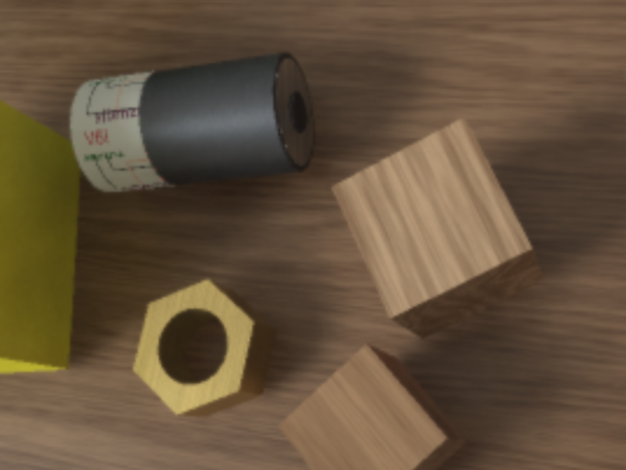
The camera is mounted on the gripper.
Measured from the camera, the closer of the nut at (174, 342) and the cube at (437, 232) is the cube.
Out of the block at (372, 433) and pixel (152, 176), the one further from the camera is pixel (152, 176).
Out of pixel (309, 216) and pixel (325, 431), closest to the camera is pixel (325, 431).
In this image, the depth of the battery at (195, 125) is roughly 9.2 in.
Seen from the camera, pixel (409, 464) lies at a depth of 7.7 in.
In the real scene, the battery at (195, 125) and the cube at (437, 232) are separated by 3.0 in, point to point.
